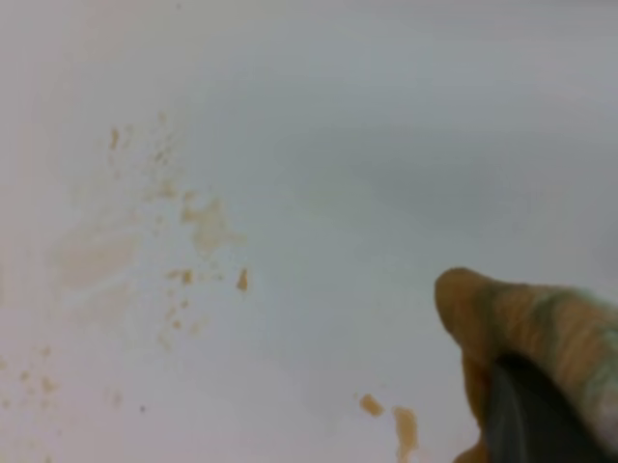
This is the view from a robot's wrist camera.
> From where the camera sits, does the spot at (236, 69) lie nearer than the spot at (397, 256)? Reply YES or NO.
NO
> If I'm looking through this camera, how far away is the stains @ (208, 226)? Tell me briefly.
Close to 337 mm.
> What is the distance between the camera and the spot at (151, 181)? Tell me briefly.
356 mm from the camera.
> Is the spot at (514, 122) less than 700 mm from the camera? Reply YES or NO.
YES
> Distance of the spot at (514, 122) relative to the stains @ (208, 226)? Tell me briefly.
Best guess: 183 mm.
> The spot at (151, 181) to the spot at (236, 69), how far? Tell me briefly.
About 93 mm.
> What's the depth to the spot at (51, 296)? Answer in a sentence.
It's 334 mm away.
